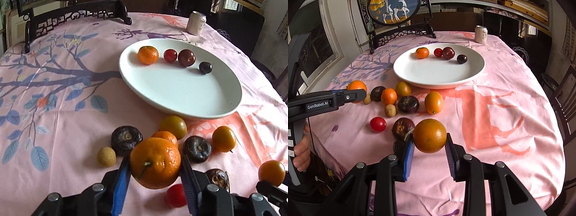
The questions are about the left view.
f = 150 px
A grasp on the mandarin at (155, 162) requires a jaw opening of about 0.035 m.
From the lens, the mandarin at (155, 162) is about 0.096 m away.
